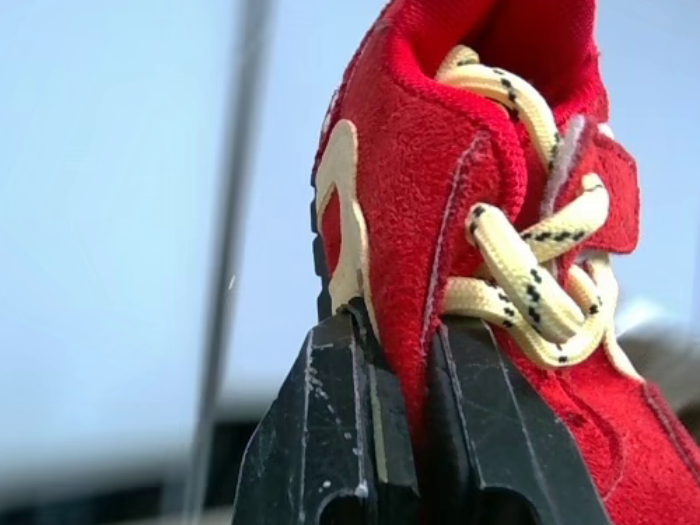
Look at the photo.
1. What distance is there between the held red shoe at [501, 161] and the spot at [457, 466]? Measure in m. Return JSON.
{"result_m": 0.042}
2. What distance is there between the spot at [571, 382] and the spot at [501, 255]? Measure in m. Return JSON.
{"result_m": 0.034}
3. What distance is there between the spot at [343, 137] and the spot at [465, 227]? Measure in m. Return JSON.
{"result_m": 0.036}
